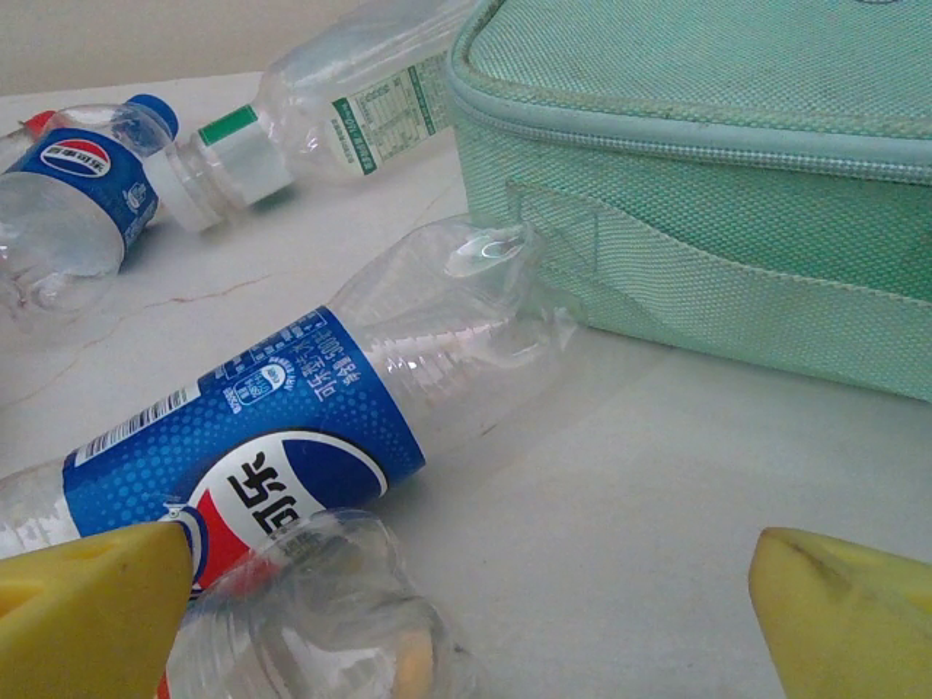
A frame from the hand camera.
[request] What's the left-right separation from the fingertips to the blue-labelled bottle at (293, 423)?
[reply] Left: 44 mm.
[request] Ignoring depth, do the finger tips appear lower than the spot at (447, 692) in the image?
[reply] No.
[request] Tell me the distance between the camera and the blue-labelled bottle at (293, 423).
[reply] 142 mm.
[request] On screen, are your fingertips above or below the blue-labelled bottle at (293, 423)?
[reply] Below.
